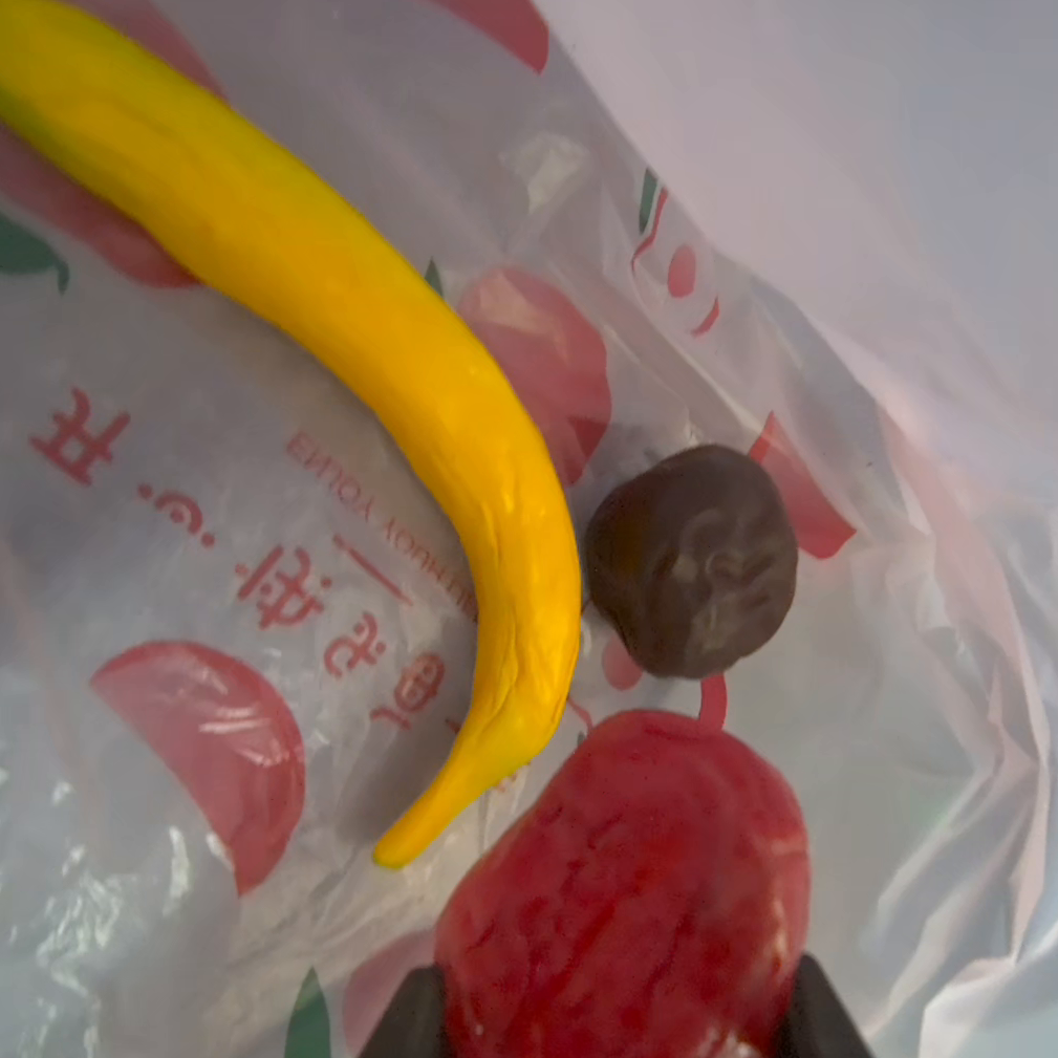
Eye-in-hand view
Input: In a left-to-right scan of the image, is the dark round fruit at column 689, row 574 met before or after the midpoint?
Output: after
Input: To set a cup down as far from the yellow banana as possible, which side of the image should it go on, right or left?
Output: right
Input: Would moving the red fruit at column 623, row 967 leftward in the camera view bring it horizontally closer to the yellow banana?
Output: yes
Input: Pulling the dark round fruit at column 689, row 574 to centre it in the picture: is the trailing edge its left or right side?
Output: right
